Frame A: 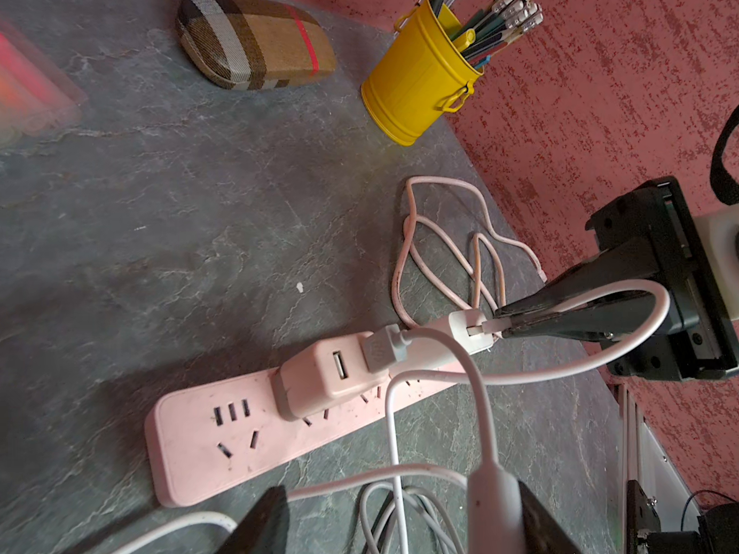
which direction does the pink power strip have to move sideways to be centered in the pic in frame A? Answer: Right.
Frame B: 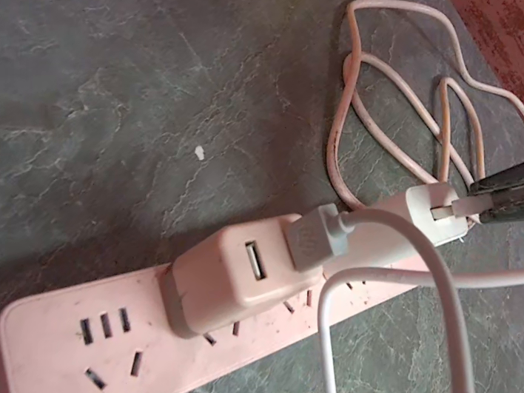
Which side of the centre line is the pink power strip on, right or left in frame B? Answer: Left.
